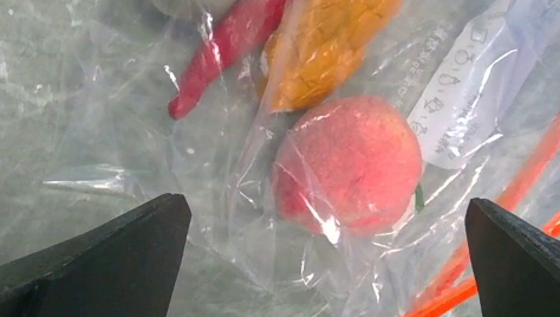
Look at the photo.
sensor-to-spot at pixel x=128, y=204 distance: 0.257 meters
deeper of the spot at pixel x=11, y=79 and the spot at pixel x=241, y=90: the spot at pixel x=241, y=90
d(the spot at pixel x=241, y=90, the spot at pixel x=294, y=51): 0.039 meters
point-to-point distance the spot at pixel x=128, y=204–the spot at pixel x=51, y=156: 0.040 meters
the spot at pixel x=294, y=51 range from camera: 0.234 meters
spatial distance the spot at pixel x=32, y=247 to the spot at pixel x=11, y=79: 0.076 meters
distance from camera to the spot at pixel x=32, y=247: 0.246 meters
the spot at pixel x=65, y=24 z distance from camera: 0.223 meters
